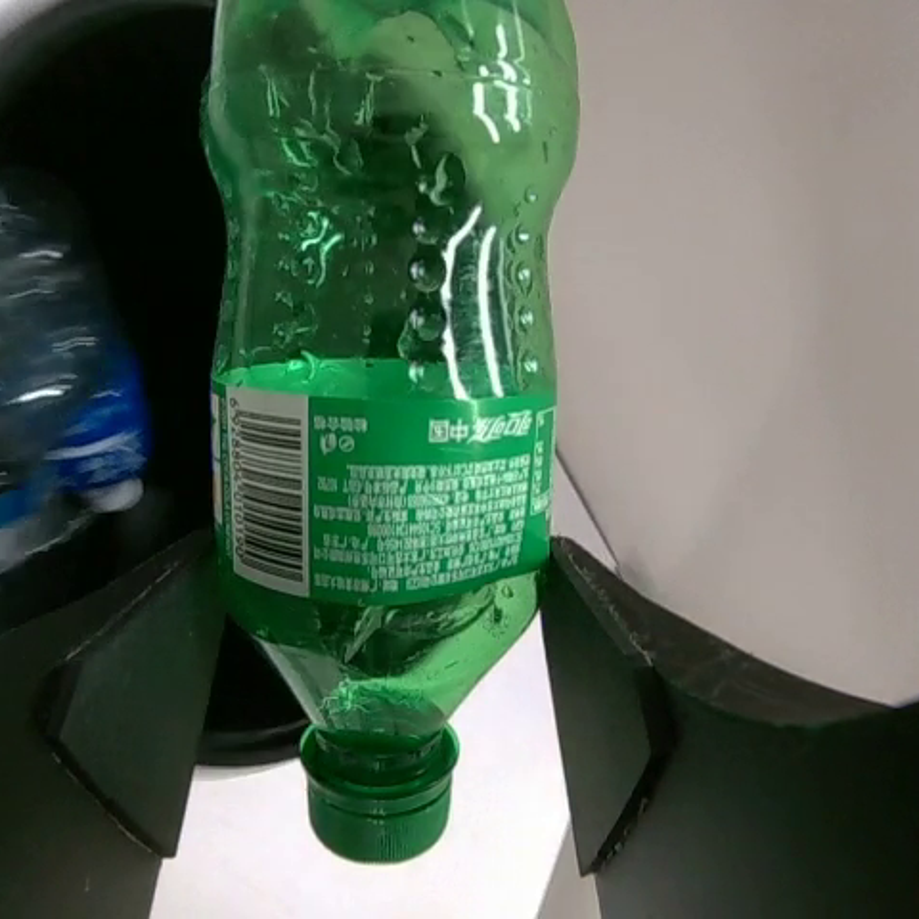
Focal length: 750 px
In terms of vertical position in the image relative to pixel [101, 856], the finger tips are further up.
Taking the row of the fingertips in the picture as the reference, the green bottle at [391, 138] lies above it.
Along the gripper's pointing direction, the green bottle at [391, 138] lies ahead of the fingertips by 1.2 centimeters.
